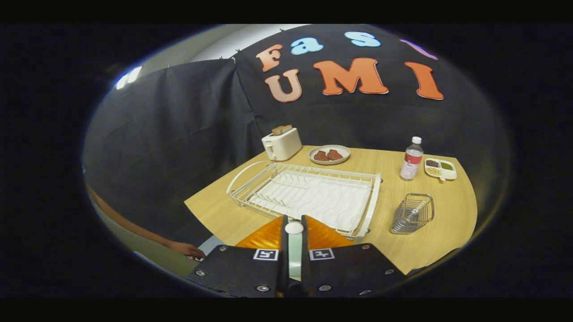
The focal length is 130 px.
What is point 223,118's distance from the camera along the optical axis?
3.065 feet

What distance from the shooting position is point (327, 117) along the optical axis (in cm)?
67.1

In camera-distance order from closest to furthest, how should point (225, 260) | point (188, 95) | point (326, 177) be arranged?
point (225, 260) < point (326, 177) < point (188, 95)

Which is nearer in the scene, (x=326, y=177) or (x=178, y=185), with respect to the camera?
(x=326, y=177)

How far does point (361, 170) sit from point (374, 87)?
414mm

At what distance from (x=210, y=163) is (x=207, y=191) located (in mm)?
427

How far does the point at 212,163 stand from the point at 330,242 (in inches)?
43.51

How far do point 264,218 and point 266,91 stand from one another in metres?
0.819

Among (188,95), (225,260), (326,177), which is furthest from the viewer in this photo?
(188,95)

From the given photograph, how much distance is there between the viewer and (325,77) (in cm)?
53.7

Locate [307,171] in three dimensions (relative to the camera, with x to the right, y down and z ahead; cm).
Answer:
(8.7, 0.6, 55.2)

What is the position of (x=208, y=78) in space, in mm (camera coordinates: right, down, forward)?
(-637, -755, 741)

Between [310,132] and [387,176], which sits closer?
[387,176]

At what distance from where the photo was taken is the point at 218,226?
1.230ft

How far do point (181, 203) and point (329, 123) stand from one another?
1264mm

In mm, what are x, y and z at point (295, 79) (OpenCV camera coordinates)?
(50, -532, 637)

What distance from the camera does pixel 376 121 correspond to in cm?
51.6

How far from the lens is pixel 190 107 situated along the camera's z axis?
28.64 inches

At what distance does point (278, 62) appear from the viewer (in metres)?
0.614

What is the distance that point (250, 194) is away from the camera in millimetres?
500

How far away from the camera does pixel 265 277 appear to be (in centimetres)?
5.1

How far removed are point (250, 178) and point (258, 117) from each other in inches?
22.62

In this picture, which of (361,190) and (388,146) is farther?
(388,146)
